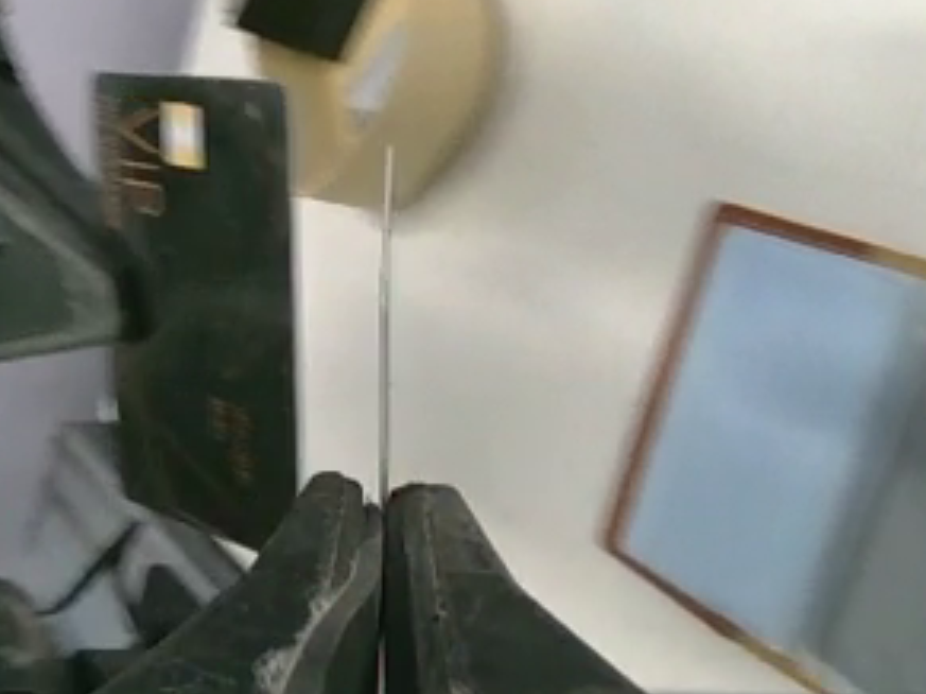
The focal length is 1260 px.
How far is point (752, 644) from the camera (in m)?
0.302
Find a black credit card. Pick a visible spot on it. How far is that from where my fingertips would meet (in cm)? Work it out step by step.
Where the fingertips would meet: at (398, 508), depth: about 14.9 cm
Black credit card: at (192, 148), depth: about 20.5 cm
Forward = object depth - fingertip depth = 20.5 - 14.9 = 5.6 cm
Right of the fingertips: about -3.4 cm
Down from the fingertips: about -5.2 cm
Total distance = sqrt(forward^2 + right^2 + down^2) = sqrt(5.6^2 + (-3.4)^2 + (-5.2)^2) = 8.4 cm
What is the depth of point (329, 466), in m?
0.490
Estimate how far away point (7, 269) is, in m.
0.239
